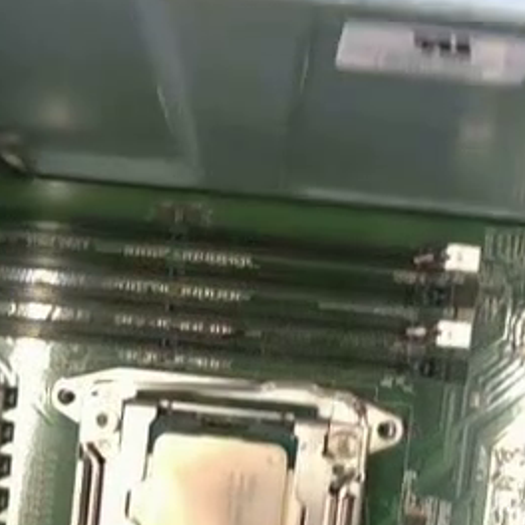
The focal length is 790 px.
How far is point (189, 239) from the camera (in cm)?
23.2
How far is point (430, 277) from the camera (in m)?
0.225
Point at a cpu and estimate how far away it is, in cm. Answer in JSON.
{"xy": [213, 510], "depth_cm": 22.8}
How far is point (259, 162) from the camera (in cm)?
19.9
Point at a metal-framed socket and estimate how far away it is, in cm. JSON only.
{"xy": [358, 502], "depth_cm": 23.1}
